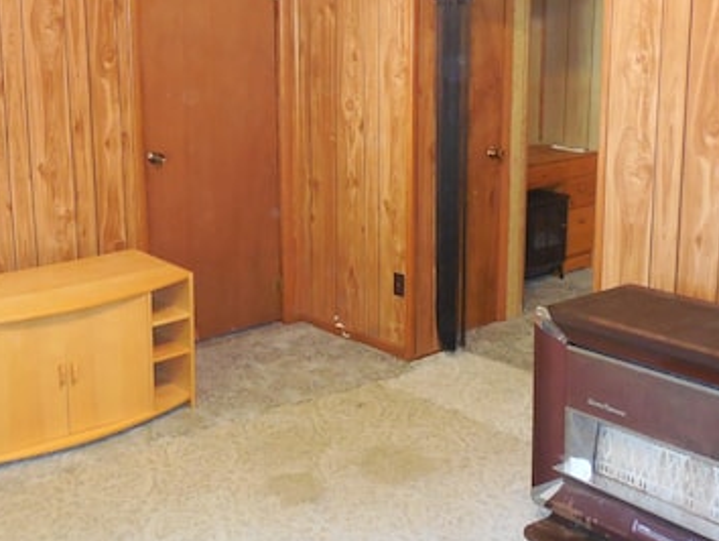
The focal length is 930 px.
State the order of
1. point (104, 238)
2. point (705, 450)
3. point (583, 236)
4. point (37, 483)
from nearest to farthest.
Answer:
1. point (705, 450)
2. point (37, 483)
3. point (104, 238)
4. point (583, 236)

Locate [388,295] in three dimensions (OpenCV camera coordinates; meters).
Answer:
(0.13, 0.12, 4.49)

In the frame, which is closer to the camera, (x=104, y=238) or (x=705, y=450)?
(x=705, y=450)

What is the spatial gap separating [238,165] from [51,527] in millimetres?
2134

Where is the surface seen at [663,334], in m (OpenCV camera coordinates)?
(0.83, 0.17, 2.74)

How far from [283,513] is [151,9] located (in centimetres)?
232

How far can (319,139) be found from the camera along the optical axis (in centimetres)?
467

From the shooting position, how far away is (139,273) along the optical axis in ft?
12.2

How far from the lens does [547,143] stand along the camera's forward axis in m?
6.29

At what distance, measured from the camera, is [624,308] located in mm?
2991

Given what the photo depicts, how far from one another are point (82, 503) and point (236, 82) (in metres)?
2.21

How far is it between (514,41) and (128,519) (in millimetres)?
2973

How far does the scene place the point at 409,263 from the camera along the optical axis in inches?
171

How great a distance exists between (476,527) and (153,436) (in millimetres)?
1287

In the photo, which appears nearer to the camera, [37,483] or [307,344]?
[37,483]

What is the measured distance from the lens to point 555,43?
6.18 meters

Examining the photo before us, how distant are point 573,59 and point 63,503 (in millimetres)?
4461

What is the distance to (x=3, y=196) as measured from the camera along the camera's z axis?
371cm

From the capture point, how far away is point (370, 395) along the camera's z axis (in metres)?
4.04

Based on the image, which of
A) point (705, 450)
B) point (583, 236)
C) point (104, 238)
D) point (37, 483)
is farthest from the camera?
point (583, 236)

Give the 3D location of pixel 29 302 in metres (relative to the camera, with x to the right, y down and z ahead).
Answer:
(-1.21, 0.12, 3.33)

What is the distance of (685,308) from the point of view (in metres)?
3.01

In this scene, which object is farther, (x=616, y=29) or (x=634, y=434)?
(x=616, y=29)
